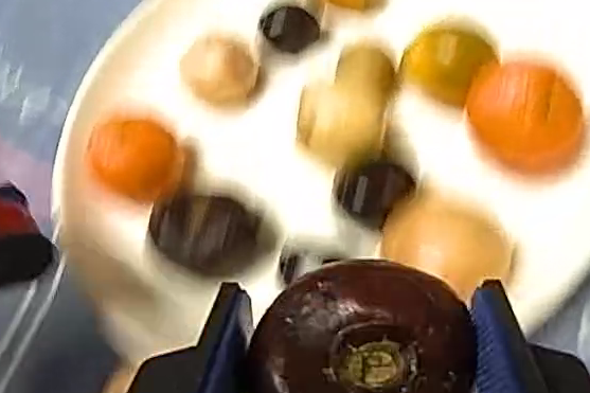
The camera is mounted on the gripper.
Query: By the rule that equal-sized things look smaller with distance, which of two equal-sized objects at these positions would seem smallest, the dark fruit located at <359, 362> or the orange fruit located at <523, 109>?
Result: The orange fruit.
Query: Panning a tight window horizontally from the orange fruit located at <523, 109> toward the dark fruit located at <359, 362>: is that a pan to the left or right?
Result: Left.
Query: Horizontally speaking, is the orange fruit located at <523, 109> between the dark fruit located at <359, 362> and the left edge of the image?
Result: No.
